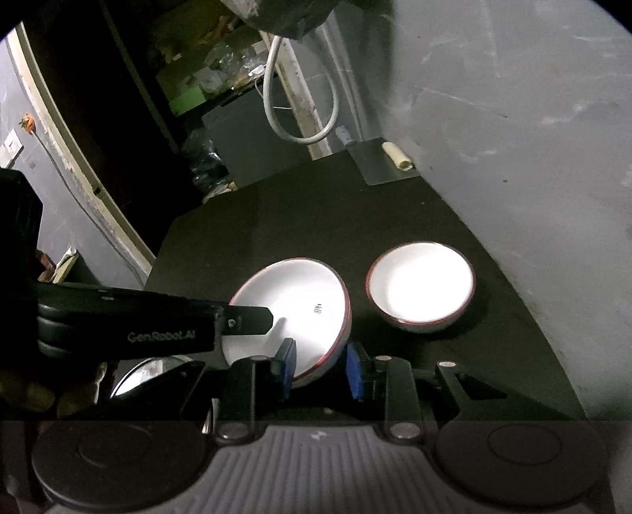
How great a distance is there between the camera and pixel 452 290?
0.23m

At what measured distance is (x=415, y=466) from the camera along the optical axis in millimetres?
43

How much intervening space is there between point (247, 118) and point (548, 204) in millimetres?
1117

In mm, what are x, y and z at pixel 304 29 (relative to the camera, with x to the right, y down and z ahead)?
(-27, -387, 340)

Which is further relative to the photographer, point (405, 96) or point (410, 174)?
point (410, 174)

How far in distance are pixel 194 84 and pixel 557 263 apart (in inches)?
83.21

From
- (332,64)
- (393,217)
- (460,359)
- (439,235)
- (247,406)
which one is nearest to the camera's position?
(247,406)

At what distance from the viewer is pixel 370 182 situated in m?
0.42

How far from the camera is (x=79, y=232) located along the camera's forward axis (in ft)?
2.58

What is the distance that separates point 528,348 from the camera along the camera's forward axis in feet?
0.62

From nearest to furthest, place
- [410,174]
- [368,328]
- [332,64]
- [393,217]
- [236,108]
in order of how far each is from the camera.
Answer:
[368,328]
[393,217]
[410,174]
[332,64]
[236,108]

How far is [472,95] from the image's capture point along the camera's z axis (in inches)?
7.40

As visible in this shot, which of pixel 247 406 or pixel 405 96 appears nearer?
pixel 247 406

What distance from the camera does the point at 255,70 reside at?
1024 mm

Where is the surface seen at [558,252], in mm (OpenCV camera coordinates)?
(168, -16, 157)

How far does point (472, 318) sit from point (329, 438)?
0.711 ft

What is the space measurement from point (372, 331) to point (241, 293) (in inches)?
4.87

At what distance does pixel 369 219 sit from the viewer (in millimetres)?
367

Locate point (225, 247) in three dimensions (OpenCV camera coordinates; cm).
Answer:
(-14.8, -4.3, 43.4)

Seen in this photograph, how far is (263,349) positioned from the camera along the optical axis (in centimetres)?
18.1

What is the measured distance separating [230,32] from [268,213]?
174.2cm

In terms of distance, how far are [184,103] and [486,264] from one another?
1.98 metres

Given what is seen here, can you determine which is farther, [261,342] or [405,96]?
[405,96]
